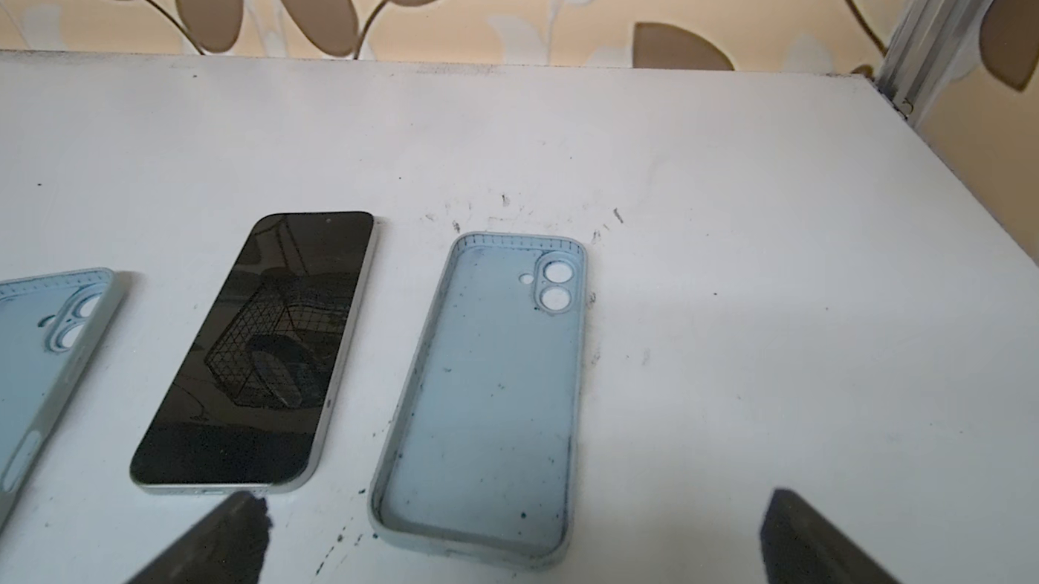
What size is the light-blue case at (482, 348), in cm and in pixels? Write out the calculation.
Physical size ≈ 15.2 cm
Opposite edges: (466, 556), (491, 233)
Apparent size = √((491 − 466)² + (556 − 233)²) = 324 px
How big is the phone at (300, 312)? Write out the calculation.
Physical size ≈ 14.6 cm
Opposite edges: (208, 491), (353, 212)
Apparent size = √((353 − 208)² + (491 − 212)²) = 314 px
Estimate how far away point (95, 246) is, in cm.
29.0
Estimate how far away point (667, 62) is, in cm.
48.1
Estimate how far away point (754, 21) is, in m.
0.451
